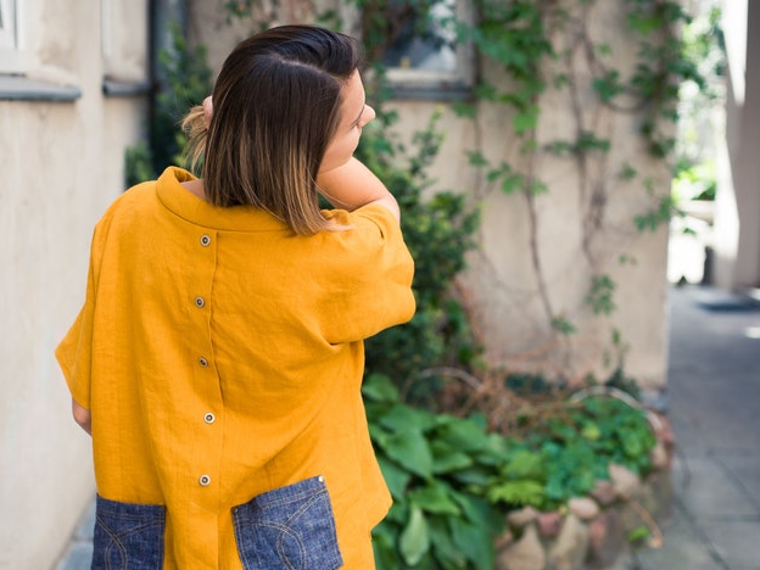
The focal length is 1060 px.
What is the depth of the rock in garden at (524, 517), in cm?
402.3
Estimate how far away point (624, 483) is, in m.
4.441
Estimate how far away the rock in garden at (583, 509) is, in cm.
418.8
